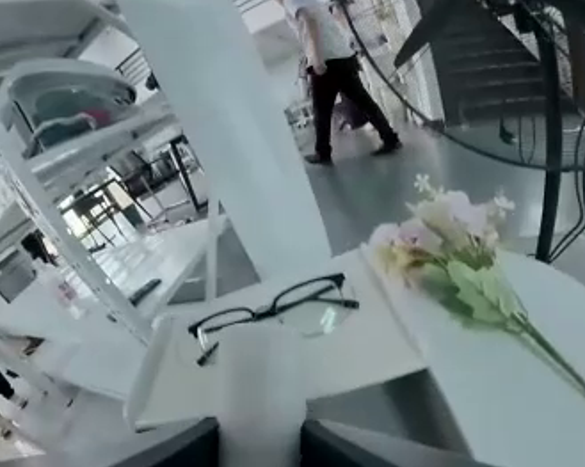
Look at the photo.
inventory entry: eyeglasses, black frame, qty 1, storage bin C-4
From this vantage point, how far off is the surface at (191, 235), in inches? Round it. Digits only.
37
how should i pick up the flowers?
gently, by the stem
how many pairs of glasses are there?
there is one pair of glasses.
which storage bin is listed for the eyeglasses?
bin C-4
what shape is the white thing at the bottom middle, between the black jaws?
roughly a cylinder
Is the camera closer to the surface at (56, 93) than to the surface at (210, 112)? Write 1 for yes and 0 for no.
1
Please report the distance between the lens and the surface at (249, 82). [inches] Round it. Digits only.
26
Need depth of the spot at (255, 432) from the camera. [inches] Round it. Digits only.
3
